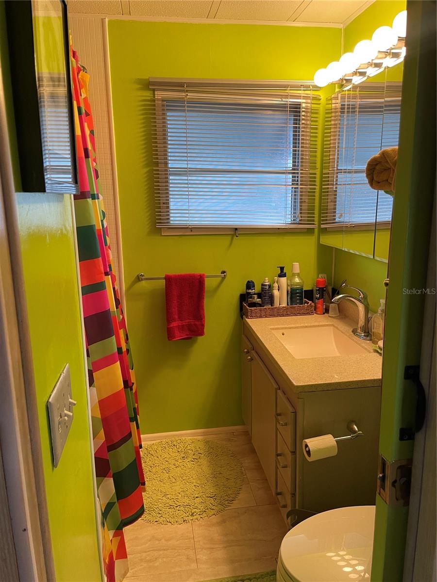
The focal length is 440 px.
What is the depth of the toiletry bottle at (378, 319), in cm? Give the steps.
Endpoints: (379, 300), (377, 344)
Physical size: about 19.7 cm
Apparent size = sqrt((379 - 377)^2 + (344 - 300)^2) = 44 px
Depth = focal length * physical size / apparent size = 440 * 19.7 / 44 = 197.0 cm
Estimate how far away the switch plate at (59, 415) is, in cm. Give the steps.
Endpoints: (67, 364), (53, 467)
Physical size: about 18.4 cm
Apparent size = sqrt((67 - 53)^2 + (467 - 364)^2) = 104 px
Depth = focal length * physical size / apparent size = 440 * 18.4 / 104 = 77.8 cm
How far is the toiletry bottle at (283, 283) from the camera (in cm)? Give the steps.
Endpoints: (281, 266), (284, 306)
Physical size: about 22.3 cm
Apparent size = sqrt((284 - 281)^2 + (306 - 266)^2) = 40 px
Depth = focal length * physical size / apparent size = 440 * 22.3 / 40 = 245.3 cm
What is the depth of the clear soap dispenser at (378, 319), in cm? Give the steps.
Endpoints: (380, 300), (378, 343)
Physical size: about 19.4 cm
Apparent size = sqrt((380 - 378)^2 + (343 - 300)^2) = 43 px
Depth = focal length * physical size / apparent size = 440 * 19.4 / 43 = 198.5 cm
